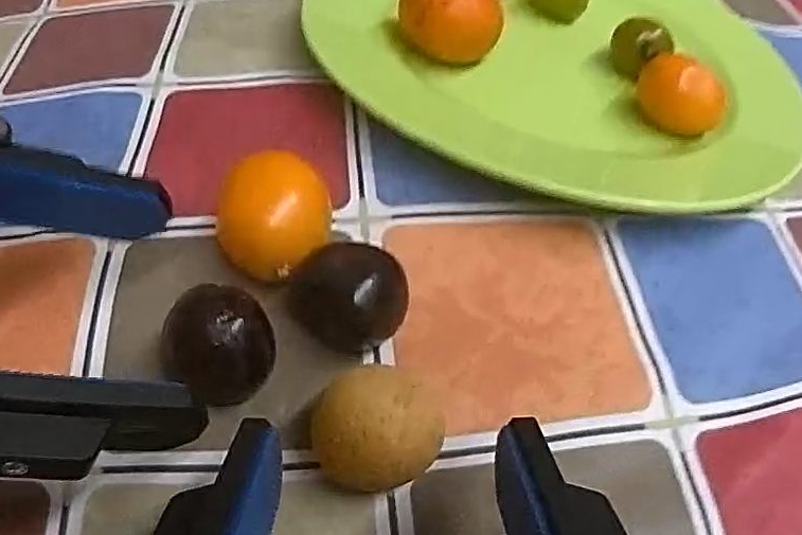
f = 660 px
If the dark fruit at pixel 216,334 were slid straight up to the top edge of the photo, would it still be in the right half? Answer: no
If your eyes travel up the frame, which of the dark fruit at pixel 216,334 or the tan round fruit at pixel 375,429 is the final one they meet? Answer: the dark fruit
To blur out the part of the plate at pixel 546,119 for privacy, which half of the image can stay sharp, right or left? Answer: left
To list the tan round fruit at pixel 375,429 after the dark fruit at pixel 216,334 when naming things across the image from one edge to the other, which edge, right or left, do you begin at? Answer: left
